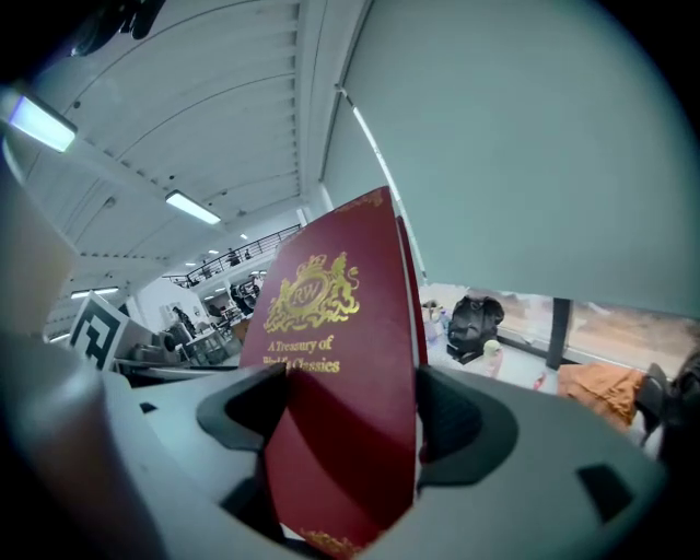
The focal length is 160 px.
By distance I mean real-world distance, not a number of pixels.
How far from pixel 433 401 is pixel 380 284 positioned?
0.06 metres

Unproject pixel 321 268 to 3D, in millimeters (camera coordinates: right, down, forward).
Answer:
(-22, -11, 113)

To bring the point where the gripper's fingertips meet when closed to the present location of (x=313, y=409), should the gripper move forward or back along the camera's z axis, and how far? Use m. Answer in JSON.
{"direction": "back", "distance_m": 0.034}

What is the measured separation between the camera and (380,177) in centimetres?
111.7

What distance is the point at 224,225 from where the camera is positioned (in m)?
2.83

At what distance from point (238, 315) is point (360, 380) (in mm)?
4209

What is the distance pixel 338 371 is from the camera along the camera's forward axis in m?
0.08

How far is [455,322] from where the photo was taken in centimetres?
95.7

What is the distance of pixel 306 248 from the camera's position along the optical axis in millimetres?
129

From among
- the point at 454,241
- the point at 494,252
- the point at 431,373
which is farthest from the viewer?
the point at 454,241

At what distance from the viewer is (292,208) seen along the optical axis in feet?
10.53

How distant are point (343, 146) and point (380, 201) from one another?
5.875ft

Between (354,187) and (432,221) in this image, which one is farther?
(354,187)

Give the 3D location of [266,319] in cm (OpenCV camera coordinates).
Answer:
(-6.5, 2.7, 11.5)

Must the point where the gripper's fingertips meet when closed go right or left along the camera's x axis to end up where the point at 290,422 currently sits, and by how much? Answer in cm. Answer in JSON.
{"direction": "left", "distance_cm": 2.7}

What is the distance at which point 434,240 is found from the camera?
0.92 meters

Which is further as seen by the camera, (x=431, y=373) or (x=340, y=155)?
(x=340, y=155)

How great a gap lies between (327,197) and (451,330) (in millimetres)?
2611

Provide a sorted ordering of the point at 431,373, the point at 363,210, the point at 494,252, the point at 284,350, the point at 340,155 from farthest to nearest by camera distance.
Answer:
the point at 340,155 → the point at 494,252 → the point at 363,210 → the point at 284,350 → the point at 431,373

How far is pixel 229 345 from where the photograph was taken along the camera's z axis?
3142 millimetres

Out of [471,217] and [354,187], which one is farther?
[354,187]

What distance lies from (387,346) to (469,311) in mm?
1099

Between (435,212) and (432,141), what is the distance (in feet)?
1.21

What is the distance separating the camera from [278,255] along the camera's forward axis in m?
0.14

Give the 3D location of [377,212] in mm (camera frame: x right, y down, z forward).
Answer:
(19, -53, 116)

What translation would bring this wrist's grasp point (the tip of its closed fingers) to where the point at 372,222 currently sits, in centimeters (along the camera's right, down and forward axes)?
(2.1, -9.7, 0.7)

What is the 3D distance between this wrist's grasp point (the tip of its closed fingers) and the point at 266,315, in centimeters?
6.6
